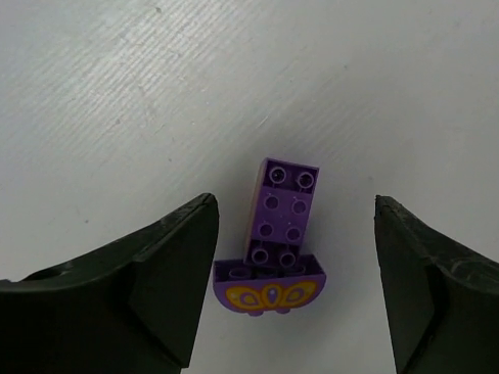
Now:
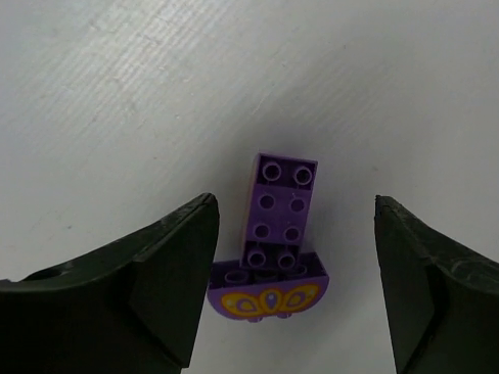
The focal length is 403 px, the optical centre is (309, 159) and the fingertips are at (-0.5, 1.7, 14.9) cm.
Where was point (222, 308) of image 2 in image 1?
[226, 300]
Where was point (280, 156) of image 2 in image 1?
[285, 162]
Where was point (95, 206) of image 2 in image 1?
[112, 203]
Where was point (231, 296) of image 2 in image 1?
[235, 290]
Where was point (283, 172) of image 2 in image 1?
[288, 176]
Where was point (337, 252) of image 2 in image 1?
[334, 254]
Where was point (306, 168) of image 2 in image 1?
[308, 173]
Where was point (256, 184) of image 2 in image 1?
[263, 186]
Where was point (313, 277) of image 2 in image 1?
[311, 275]
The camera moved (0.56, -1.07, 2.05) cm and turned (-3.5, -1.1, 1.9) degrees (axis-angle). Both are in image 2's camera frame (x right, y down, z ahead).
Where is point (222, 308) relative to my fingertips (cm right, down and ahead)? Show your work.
In image 1: (226, 300)
Lens distortion: small
Without the rotation = (226, 300) rotated by (3.5, 1.1, -1.9) degrees = (240, 275)
Shift in y = 275 - 308 = -33 px
Pixels from centre = 275 - 159 = 116 px
Depth = (focal length * move down - pixels from centre * move ahead) / shift = (403 * (-1.07) - 116 * 2.05) / (-33) = (-431.21 - 237.8) / (-33) = -669.01 / (-33) = 20.3 cm
Right of the camera = (x - centre x) * depth / focal length = (222 - 309) * 20.3 / 403 = -4.4 cm
Down from the camera = (y - centre y) * depth / focal length = (308 - 159) * 20.3 / 403 = 7.5 cm
From the fingertips = (right, down, depth) - fingertips = (-4.4, 7.5, 20.3) - (-0.5, 1.7, 14.9) = (-3.9, 5.8, 5.4) cm
Between the fingers? no
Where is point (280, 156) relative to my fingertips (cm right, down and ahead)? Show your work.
In image 1: (285, 162)
Lens distortion: small
Without the rotation = (285, 162) rotated by (3.5, 1.1, -1.9) degrees = (292, 138)
Shift in y = 138 - 156 = -18 px
Pixels from centre = 138 - 159 = -21 px
Depth = (focal length * move down - pixels from centre * move ahead) / shift = (403 * (-1.07) - (-21) * 2.05) / (-18) = (-431.21 - (-43.05)) / (-18) = -388.16 / (-18) = 21.6 cm
Right of the camera = (x - centre x) * depth / focal length = (280 - 309) * 21.6 / 403 = -1.6 cm
Down from the camera = (y - centre y) * depth / focal length = (156 - 159) * 21.6 / 403 = -0.2 cm
From the fingertips = (right, down, depth) - fingertips = (-1.6, -0.2, 21.6) - (-0.5, 1.7, 14.9) = (-1.1, -1.9, 6.7) cm
Between the fingers? no
